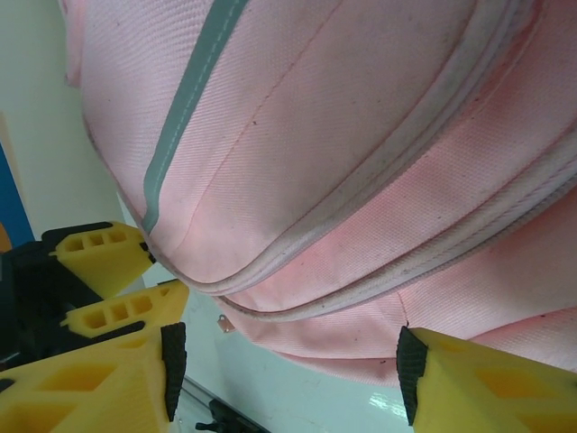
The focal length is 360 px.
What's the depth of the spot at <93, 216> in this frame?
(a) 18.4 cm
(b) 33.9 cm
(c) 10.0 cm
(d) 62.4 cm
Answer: d
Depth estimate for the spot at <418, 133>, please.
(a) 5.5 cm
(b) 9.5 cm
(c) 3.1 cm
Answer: b
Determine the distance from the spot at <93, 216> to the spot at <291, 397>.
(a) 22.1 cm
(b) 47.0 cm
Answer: b
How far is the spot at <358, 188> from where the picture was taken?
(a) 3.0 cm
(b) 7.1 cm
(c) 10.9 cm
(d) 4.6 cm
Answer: c
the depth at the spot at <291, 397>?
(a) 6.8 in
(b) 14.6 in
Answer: b
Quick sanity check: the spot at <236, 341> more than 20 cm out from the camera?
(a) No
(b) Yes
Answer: b
